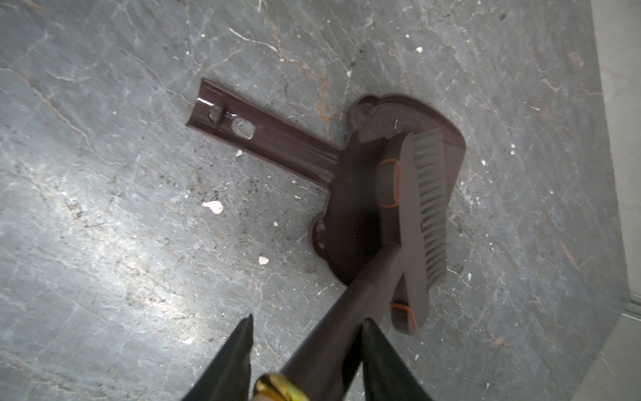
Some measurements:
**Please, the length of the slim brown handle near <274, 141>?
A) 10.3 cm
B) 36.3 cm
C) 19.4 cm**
A

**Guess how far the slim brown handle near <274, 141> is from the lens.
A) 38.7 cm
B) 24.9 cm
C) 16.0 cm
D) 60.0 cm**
C

